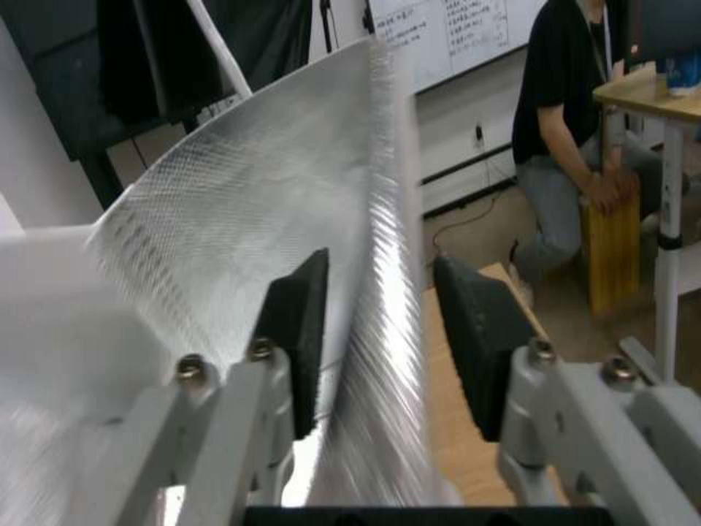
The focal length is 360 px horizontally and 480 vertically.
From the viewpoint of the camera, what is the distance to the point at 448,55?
2.214 m

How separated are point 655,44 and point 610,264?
0.873 meters

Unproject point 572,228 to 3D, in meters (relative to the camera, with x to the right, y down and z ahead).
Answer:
(0.895, -0.108, 1.436)

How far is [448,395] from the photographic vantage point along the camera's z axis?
49.2cm

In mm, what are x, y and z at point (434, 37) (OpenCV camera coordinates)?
(501, -1045, 2177)

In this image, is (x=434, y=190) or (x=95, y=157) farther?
(x=434, y=190)

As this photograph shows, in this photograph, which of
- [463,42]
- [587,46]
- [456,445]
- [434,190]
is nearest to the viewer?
[456,445]

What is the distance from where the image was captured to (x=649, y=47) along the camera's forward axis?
0.829 m

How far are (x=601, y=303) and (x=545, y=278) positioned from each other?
0.300 meters

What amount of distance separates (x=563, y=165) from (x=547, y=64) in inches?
11.58

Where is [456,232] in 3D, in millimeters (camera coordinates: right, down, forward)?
(734, -165, 2526)

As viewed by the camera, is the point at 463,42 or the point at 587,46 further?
the point at 463,42

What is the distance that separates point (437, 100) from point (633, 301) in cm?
154.4

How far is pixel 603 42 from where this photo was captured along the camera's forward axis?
1316 mm

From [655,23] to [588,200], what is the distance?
693 millimetres

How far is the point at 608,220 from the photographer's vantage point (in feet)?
4.664

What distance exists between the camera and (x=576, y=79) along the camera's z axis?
4.360 feet

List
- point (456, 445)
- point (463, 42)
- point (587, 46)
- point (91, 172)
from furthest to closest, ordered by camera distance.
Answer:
point (463, 42), point (587, 46), point (91, 172), point (456, 445)

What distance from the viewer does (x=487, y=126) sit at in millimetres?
2603

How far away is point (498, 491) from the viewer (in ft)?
1.232

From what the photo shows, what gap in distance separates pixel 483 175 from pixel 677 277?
5.930 feet

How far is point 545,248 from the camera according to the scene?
4.933ft

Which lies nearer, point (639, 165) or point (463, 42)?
point (639, 165)
